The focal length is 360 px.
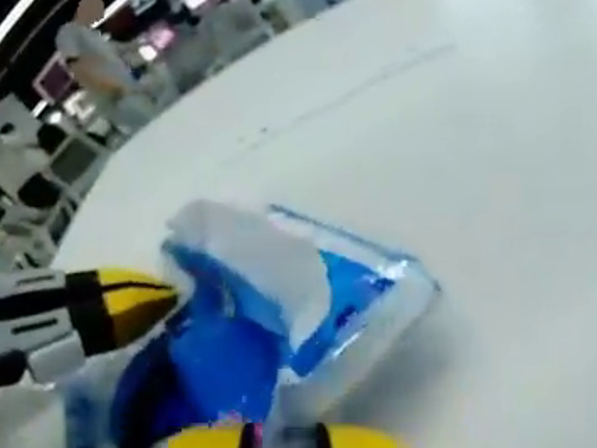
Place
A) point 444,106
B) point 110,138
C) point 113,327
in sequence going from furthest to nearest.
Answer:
point 110,138 → point 444,106 → point 113,327

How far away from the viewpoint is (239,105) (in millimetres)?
536

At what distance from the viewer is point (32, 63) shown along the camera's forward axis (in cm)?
391.5

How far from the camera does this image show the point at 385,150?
0.257 meters

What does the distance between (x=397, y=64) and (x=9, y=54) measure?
5.907 metres

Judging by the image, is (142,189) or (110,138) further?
(110,138)

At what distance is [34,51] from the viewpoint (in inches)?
152.55

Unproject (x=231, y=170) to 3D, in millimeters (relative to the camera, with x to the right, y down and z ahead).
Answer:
(-71, -57, 374)

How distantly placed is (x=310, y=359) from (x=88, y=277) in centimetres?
15.2

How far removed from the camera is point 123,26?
2615 mm

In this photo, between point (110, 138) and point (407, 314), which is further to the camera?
point (110, 138)

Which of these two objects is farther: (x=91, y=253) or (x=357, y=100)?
(x=91, y=253)

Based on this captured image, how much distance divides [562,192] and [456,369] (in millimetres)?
113

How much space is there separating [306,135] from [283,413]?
0.281m

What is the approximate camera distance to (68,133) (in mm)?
2048

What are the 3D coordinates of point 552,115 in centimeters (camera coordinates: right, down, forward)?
(17.5, -8.1, 19.4)

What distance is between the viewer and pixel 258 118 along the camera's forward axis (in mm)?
446

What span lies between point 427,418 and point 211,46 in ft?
10.076

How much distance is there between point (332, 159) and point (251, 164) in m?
0.104

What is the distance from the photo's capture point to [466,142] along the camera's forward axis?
0.220 meters

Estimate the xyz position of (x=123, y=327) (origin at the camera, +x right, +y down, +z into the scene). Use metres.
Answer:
(-0.092, 0.053, 0.166)

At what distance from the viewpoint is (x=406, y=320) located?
0.346ft

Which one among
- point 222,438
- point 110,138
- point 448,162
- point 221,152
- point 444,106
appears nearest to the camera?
point 222,438
